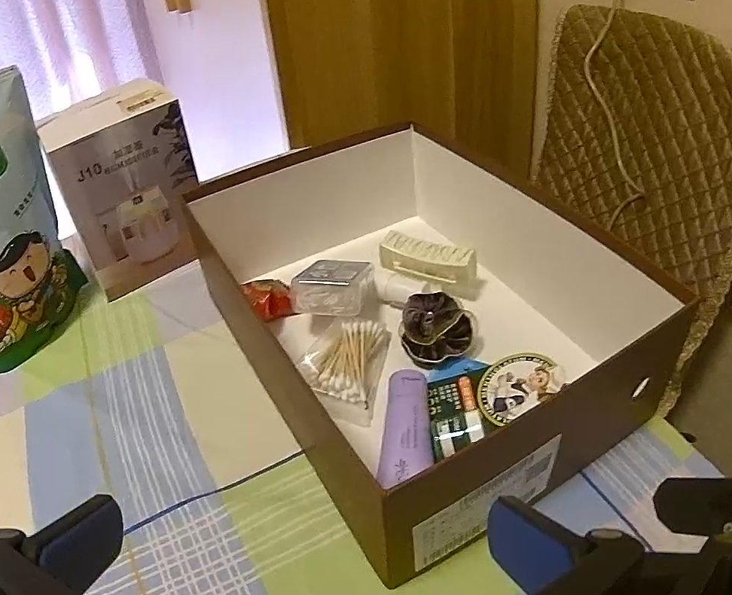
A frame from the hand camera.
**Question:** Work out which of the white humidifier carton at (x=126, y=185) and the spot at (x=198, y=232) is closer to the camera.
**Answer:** The spot at (x=198, y=232)

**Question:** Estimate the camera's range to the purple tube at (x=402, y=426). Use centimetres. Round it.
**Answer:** 36 cm

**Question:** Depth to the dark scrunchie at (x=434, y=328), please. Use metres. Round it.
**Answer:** 0.42 m

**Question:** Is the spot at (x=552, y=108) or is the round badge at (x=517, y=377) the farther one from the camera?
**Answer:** The spot at (x=552, y=108)

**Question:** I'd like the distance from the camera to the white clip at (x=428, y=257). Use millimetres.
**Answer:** 475 mm

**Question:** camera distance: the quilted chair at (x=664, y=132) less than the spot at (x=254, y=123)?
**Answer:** Yes

